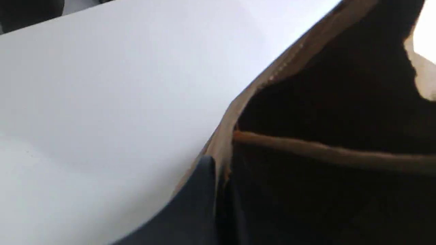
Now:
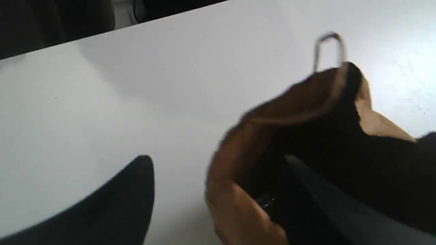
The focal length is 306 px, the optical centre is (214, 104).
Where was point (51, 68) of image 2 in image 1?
out of view
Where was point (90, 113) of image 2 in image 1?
[39, 121]
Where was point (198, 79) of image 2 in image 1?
[174, 69]
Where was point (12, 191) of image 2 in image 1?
out of view
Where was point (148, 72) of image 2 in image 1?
[109, 64]
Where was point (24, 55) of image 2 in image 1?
out of view
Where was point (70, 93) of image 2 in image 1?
[11, 97]
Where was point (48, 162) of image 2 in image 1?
out of view
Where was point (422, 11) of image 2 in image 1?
out of view
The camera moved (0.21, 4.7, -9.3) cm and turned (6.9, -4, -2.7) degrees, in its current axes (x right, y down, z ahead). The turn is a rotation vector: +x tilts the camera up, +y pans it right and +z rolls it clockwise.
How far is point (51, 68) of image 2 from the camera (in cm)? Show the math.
Match in image 1: out of view, so can't triangulate
Depth by eye ~ 52.7 cm
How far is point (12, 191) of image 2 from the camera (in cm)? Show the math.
Match in image 1: out of view, so can't triangulate
Depth by eye ~ 45.0 cm
